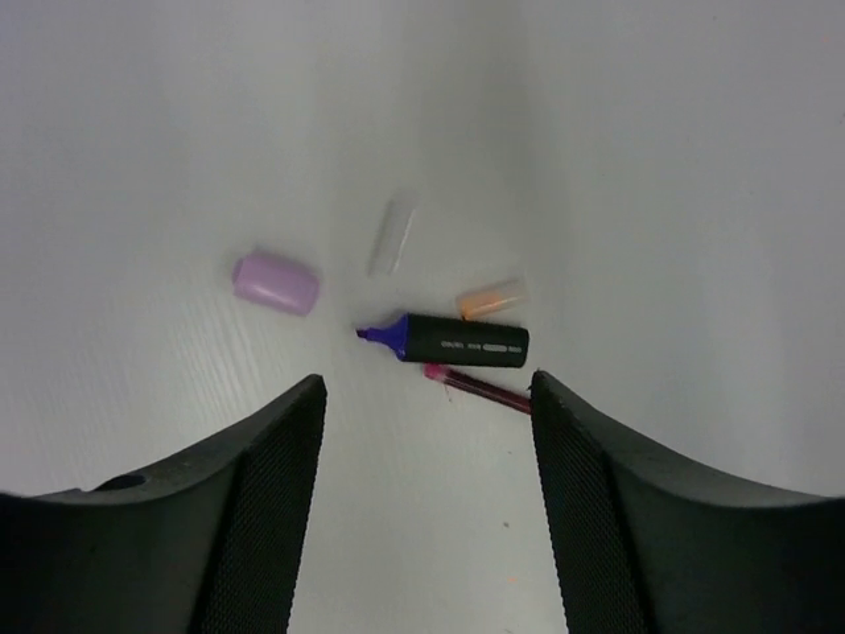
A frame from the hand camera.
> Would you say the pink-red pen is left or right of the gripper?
Right, as far as I can tell.
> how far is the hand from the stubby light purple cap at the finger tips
Approximately 145 mm.
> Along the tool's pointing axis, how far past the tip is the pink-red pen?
85 mm forward.
